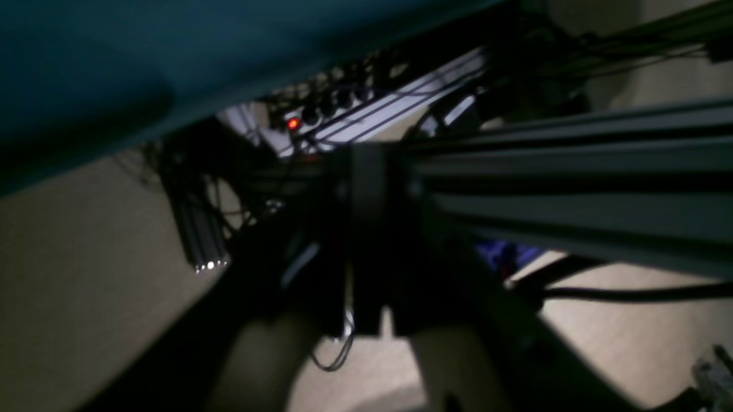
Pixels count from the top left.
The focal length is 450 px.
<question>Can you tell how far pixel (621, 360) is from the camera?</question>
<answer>Approx. 144.4 centimeters.</answer>
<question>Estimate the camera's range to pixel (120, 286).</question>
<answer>Approx. 80.6 centimeters.</answer>
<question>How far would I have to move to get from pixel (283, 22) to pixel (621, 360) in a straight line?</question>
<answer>Approx. 163.9 centimeters.</answer>
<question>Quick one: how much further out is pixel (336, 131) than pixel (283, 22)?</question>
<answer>Approx. 78.8 centimeters.</answer>
